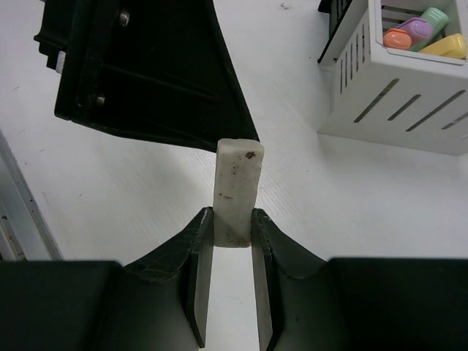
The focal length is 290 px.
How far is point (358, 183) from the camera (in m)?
0.335
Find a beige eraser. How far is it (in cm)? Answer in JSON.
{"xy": [239, 156], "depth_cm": 13.3}
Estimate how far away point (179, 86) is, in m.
0.116
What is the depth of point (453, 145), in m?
0.337
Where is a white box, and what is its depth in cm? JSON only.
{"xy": [400, 98], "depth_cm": 27.5}
